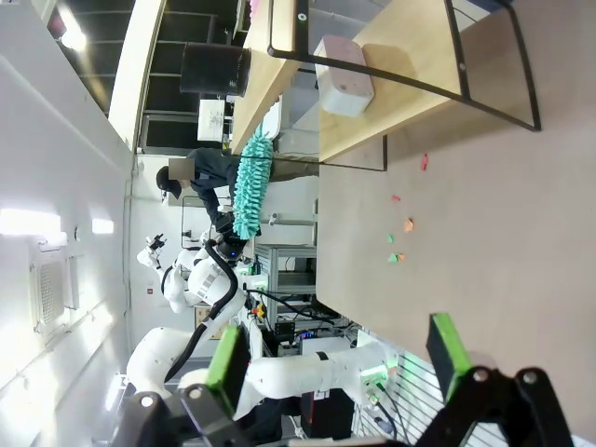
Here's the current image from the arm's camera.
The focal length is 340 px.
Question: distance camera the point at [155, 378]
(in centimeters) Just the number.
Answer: 80.3

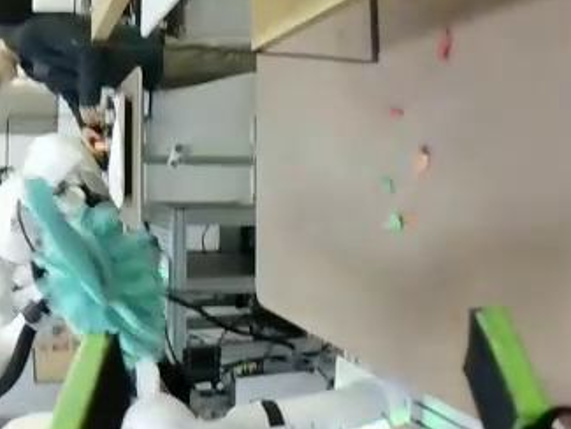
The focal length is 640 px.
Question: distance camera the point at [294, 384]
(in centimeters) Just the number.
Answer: 246.4

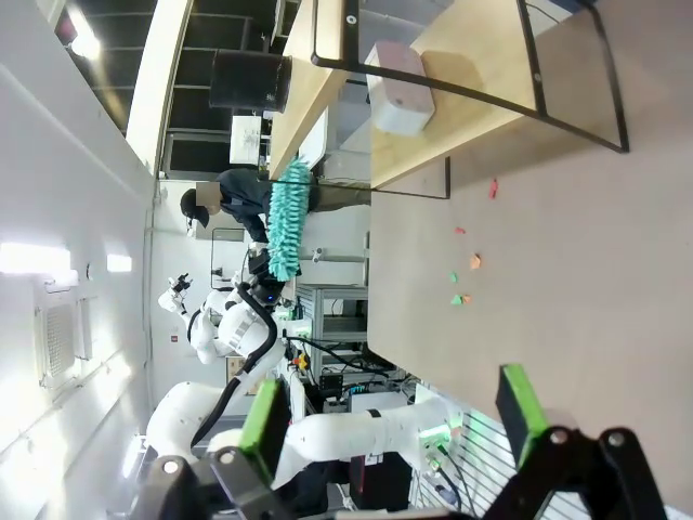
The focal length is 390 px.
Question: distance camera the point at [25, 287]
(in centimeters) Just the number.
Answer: 200.4

